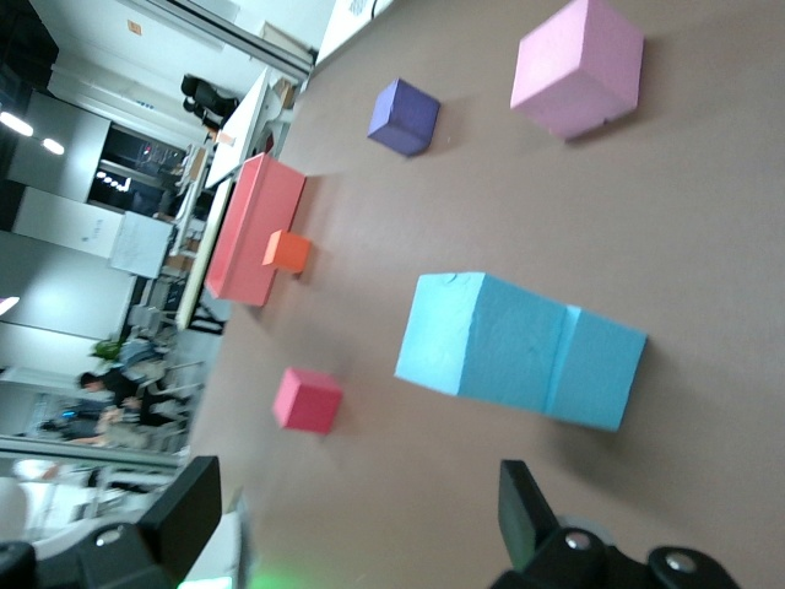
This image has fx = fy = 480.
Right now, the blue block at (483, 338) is 0.097 m from the gripper tips.
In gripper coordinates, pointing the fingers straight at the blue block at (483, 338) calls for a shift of 0.055 m right and 0.031 m up.
